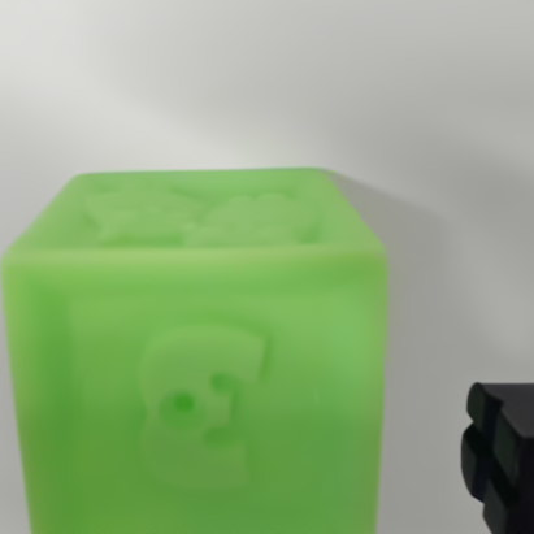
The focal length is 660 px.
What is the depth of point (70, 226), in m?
0.10
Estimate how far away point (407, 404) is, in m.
0.15
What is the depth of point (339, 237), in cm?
9.6
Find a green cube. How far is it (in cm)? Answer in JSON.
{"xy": [198, 312], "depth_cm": 9.2}
